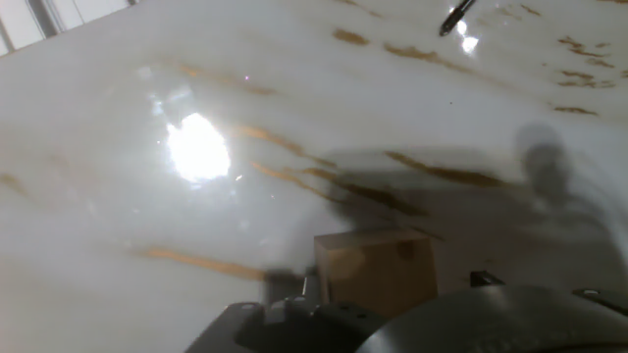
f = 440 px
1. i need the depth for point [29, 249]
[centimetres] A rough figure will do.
That's 22 centimetres.
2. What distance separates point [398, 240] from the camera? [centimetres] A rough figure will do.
Approximately 20 centimetres.
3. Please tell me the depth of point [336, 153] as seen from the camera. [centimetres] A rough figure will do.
Close to 24 centimetres.
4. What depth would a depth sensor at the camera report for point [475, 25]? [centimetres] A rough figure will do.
Looks like 26 centimetres.
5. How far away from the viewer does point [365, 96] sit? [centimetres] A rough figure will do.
The camera is 25 centimetres from point [365, 96].
